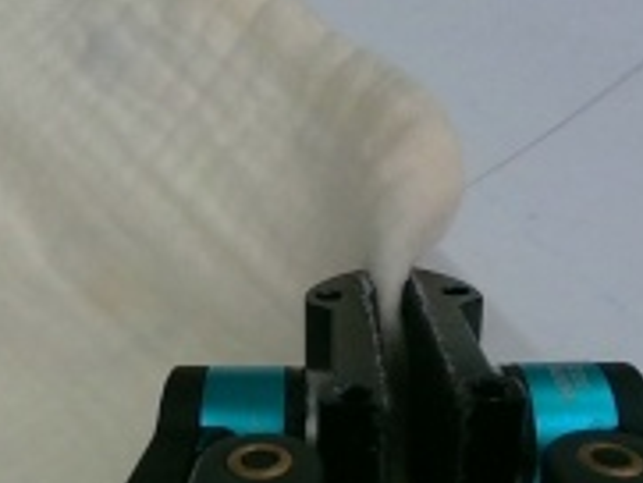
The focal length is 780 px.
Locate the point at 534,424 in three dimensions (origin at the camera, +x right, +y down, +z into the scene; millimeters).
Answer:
(21, 18, 76)

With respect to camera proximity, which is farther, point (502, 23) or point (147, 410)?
point (502, 23)

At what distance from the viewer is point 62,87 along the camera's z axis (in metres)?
0.207

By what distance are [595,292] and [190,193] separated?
99 millimetres

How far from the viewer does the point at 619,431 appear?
75 mm

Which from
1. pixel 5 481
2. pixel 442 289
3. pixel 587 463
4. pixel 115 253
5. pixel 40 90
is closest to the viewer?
pixel 587 463

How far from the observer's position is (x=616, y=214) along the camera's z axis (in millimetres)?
199

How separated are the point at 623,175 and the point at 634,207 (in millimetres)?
11

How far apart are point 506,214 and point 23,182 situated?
12.5 cm

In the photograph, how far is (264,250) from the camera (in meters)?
0.175

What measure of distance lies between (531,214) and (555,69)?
55 mm

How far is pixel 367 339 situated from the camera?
0.299 ft

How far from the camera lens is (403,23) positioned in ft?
0.802

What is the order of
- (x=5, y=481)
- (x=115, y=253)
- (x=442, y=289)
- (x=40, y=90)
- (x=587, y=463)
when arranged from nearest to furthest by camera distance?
(x=587, y=463) < (x=442, y=289) < (x=5, y=481) < (x=115, y=253) < (x=40, y=90)

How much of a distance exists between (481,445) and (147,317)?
0.117 meters

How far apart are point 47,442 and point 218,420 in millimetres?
102

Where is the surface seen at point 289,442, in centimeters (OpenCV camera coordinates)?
(-0.3, 1.9, 7.0)

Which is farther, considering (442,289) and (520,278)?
(520,278)

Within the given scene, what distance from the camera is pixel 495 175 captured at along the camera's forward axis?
0.207 m

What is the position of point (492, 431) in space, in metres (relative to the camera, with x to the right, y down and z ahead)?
(0.017, 0.019, 0.075)

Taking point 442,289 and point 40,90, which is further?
point 40,90

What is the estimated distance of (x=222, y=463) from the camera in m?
0.067

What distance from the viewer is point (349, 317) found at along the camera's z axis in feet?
0.318
